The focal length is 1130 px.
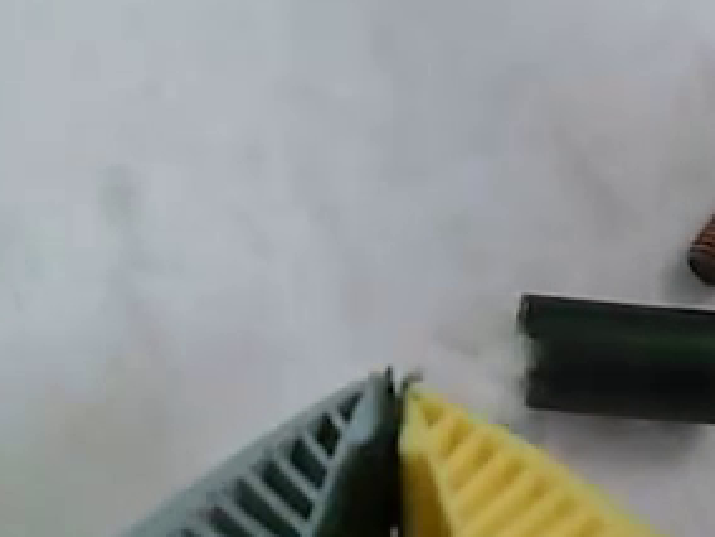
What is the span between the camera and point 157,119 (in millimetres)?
209

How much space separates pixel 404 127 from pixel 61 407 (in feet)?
0.244

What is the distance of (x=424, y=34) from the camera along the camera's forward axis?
0.704ft

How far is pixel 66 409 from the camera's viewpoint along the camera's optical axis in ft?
0.616

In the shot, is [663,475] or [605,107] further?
[605,107]

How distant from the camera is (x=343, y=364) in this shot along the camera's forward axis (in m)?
0.188

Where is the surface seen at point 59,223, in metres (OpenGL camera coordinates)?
(-0.051, 0.008, -0.202)

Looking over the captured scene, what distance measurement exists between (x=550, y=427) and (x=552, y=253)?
1.20 inches

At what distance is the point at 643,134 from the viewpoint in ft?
0.666

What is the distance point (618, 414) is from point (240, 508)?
0.088 metres

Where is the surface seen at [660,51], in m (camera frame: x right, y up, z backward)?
(0.058, 0.041, -0.210)

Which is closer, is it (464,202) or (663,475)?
(663,475)

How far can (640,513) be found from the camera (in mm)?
176

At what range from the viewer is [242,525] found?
0.099 m

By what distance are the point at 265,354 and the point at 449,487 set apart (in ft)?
0.281

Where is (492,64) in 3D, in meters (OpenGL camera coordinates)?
(0.025, 0.039, -0.211)

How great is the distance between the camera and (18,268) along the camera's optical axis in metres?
0.199

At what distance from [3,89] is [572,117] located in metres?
0.105

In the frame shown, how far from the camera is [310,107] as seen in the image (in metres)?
0.209

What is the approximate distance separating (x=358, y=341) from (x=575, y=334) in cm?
3.7

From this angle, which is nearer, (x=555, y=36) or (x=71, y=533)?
(x=71, y=533)
